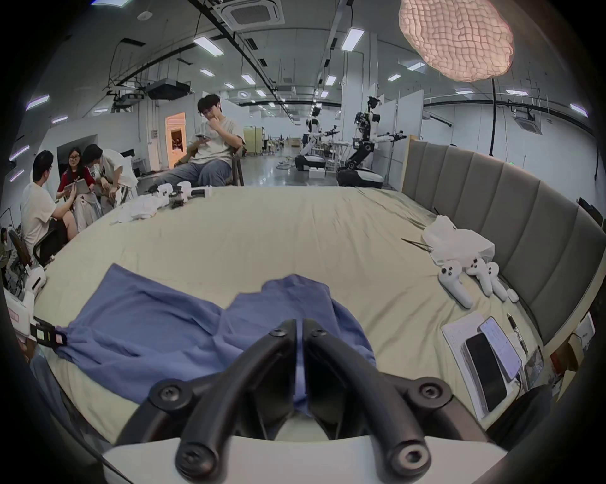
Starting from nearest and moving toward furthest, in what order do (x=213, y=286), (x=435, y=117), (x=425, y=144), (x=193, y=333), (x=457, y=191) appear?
(x=193, y=333)
(x=213, y=286)
(x=457, y=191)
(x=425, y=144)
(x=435, y=117)

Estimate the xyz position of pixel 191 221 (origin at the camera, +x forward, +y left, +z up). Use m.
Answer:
(0.571, 0.409, 0.075)

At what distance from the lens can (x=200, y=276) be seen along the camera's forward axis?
34.9 centimetres

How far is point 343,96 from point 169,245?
6.222 metres

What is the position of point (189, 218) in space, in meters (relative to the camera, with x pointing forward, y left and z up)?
(0.599, 0.438, 0.093)

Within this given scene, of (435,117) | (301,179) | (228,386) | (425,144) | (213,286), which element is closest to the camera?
(228,386)

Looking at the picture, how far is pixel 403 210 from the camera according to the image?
0.731m

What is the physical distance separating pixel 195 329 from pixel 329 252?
13.47 inches

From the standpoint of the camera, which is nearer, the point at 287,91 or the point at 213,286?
the point at 213,286

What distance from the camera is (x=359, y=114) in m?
2.123

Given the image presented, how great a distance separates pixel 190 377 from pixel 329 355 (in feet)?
0.783

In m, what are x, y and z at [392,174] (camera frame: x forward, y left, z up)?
(2.953, -1.677, 1.283)

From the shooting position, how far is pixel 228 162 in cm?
135.9

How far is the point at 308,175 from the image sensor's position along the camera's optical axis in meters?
3.505

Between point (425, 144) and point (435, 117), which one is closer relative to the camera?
point (425, 144)

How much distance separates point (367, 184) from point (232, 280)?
2.494 m

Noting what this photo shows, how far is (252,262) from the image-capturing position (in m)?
0.402

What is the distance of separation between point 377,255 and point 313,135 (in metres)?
3.830

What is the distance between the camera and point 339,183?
2.614m

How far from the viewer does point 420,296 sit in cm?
32.3

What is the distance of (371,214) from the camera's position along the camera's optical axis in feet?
2.194

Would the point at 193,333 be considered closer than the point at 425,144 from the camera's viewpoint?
Yes

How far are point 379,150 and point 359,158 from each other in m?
1.525
